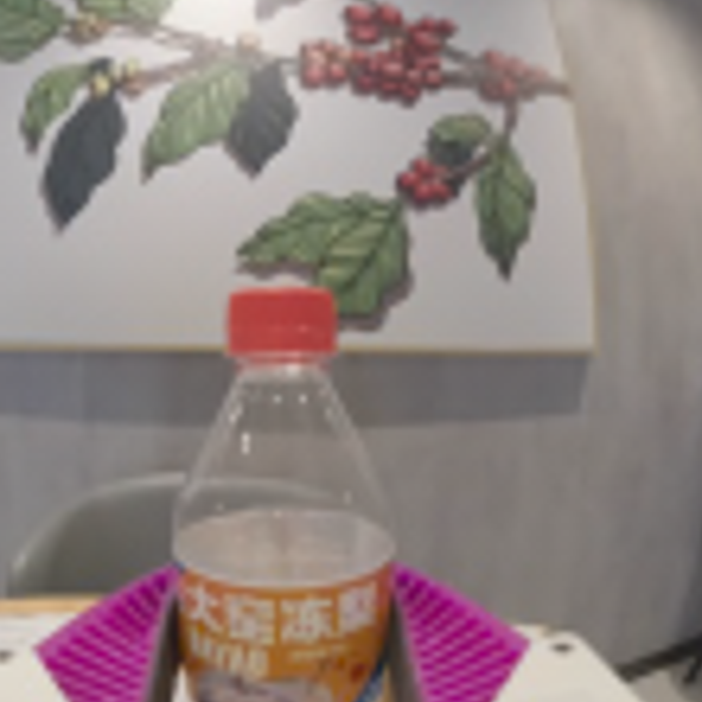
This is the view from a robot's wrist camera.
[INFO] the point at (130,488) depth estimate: 977 mm
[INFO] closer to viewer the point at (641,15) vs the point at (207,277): The point at (207,277)
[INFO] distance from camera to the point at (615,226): 1365 mm
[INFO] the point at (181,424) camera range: 1178 mm
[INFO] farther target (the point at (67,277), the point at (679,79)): The point at (679,79)
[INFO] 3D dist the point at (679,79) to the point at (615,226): 680 mm
